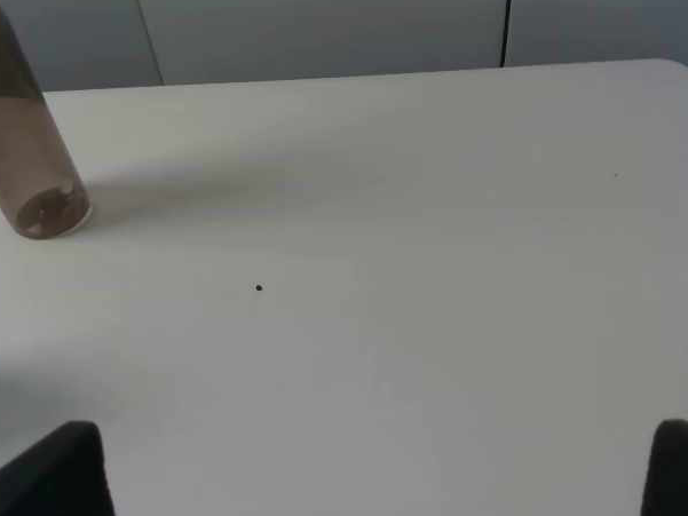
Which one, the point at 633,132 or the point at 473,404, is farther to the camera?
the point at 633,132

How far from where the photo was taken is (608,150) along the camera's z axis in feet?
1.758

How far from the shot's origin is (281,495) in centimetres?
35.3

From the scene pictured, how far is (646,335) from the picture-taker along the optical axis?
1.343 ft

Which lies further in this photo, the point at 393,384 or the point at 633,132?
the point at 633,132

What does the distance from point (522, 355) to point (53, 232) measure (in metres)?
0.338

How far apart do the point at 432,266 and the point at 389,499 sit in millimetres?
167

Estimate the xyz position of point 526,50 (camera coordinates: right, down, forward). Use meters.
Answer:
(0.186, -0.212, 0.718)

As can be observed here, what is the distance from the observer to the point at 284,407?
0.391 metres

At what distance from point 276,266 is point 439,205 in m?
0.127

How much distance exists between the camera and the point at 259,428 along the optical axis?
0.383 metres

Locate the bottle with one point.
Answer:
(29,149)

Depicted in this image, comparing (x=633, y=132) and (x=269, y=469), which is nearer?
(x=269, y=469)

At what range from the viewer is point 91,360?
42.8 centimetres

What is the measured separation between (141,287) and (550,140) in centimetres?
32.7

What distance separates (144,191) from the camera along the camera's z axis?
1.769 feet

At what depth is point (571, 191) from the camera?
0.505 m

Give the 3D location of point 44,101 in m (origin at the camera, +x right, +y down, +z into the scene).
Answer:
(-0.198, -0.104, 0.469)
